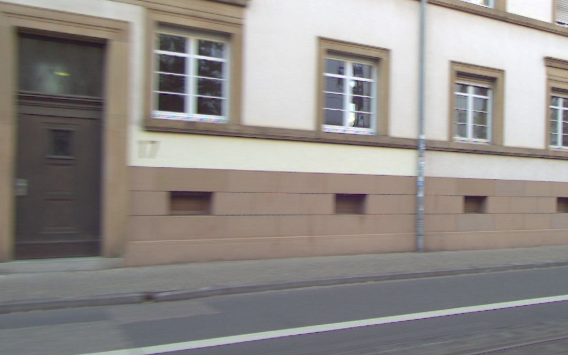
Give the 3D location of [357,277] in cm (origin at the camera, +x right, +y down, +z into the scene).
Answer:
(125, 162, 920)

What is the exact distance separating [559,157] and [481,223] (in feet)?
10.8

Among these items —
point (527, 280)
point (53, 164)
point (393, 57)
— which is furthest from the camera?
point (393, 57)

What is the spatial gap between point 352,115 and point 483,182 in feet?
12.1

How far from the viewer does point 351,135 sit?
11.4 m

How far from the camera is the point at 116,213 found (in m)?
9.53

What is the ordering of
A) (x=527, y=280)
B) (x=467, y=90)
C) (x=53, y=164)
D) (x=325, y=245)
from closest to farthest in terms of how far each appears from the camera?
(x=527, y=280)
(x=53, y=164)
(x=325, y=245)
(x=467, y=90)

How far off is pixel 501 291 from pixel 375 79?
5.65 meters

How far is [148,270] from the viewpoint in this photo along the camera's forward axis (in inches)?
362

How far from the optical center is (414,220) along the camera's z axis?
39.7ft

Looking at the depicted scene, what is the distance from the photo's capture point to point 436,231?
12333 millimetres

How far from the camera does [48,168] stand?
9444mm

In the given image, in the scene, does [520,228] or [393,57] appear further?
[520,228]

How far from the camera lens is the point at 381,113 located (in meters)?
11.8

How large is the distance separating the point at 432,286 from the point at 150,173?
16.7 feet

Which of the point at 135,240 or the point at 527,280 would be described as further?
the point at 135,240

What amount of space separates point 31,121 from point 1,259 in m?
2.10

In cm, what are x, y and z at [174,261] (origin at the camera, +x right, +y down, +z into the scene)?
(-187, 141, 985)

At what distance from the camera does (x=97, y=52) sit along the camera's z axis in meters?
11.3

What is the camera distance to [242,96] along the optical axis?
10.5 metres

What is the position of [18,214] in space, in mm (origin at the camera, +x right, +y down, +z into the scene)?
(-4158, 563, 9227)

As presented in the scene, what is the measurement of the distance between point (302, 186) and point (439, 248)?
11.8 ft
